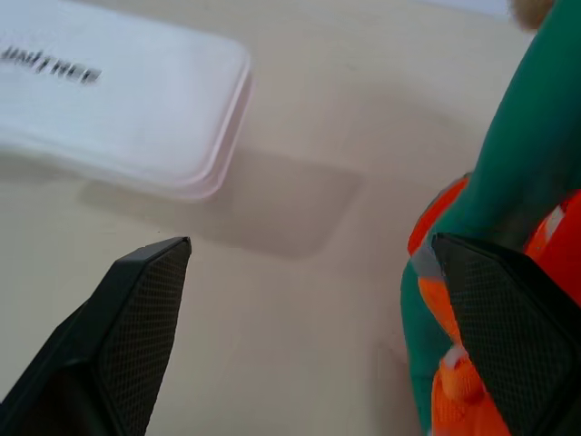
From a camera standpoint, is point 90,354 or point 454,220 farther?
point 454,220

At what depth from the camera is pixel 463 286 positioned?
0.288 feet

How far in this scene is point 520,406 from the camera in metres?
0.067

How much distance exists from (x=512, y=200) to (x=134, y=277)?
0.092 m

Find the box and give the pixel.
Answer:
[119,101]

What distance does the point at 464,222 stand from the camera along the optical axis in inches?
3.88

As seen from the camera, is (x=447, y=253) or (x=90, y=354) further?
(x=447, y=253)

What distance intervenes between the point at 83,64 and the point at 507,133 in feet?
0.599

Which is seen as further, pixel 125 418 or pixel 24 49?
pixel 24 49

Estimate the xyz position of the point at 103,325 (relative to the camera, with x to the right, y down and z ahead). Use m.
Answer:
(-0.030, 0.018, 0.059)

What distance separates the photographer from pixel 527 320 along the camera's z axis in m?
0.065

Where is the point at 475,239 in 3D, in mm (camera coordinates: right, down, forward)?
(48, 5, 91)

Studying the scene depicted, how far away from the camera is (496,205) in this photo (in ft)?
0.308

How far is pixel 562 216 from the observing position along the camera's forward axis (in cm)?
9.0

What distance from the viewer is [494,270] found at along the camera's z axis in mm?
75

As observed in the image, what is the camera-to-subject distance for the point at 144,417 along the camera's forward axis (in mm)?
69

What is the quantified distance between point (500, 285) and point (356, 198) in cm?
15.7

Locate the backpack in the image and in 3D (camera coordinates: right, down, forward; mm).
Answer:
[517, 154], at (56, -15, 85)
